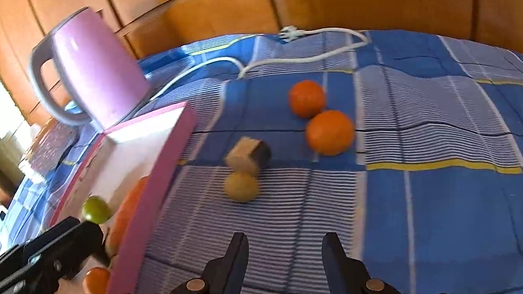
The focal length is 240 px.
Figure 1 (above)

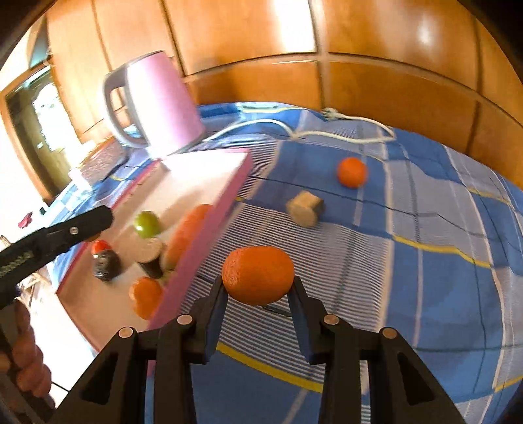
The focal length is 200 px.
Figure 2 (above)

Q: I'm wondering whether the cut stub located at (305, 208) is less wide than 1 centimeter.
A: No
